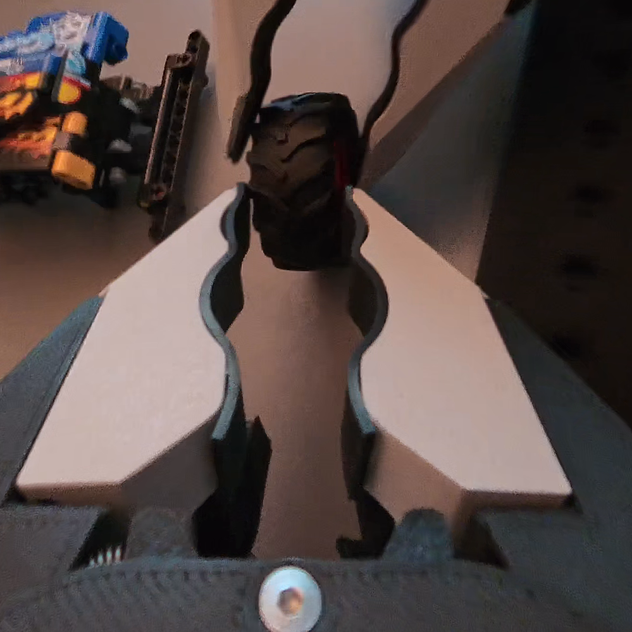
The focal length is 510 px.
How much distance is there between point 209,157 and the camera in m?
0.22

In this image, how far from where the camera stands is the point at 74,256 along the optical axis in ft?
0.76

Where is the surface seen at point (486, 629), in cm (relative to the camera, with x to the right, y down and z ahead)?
(1.6, 2.8, 5.3)

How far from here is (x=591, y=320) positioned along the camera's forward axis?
13.3 cm

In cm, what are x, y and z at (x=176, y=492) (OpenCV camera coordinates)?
(-1.9, 2.3, 7.1)

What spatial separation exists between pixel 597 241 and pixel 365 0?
0.15m

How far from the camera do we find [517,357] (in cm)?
8.4

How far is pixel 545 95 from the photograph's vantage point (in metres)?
0.15

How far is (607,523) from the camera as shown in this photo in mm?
65

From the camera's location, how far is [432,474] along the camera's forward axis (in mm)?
68

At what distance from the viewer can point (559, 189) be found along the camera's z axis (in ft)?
0.47
